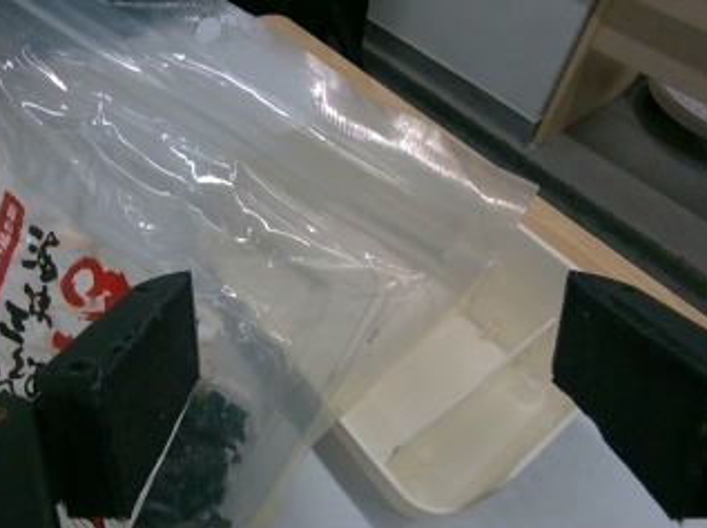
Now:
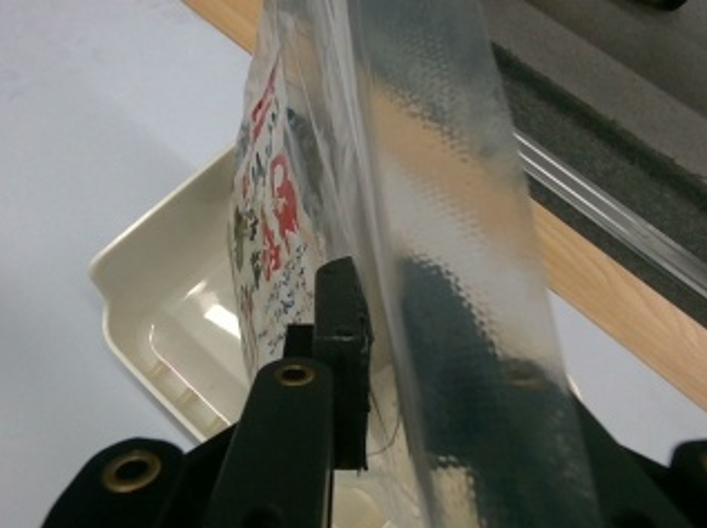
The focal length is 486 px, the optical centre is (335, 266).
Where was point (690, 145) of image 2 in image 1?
out of view
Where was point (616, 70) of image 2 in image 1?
[681, 214]
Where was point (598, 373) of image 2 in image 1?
hidden
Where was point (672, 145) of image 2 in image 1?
out of view
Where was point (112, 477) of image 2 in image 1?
on the gripper
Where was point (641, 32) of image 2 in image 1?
[705, 184]
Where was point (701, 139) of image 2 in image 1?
out of view
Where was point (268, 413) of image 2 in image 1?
on the gripper
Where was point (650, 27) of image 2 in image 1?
out of view
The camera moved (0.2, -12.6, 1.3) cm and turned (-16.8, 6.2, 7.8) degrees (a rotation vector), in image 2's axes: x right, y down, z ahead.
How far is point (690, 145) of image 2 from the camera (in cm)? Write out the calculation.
Match in image 1: out of view, so can't triangulate
Depth ~ 123.1 cm
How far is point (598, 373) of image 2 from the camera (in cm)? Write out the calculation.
Match in image 1: hidden, so can't triangulate
Depth ~ 33.6 cm
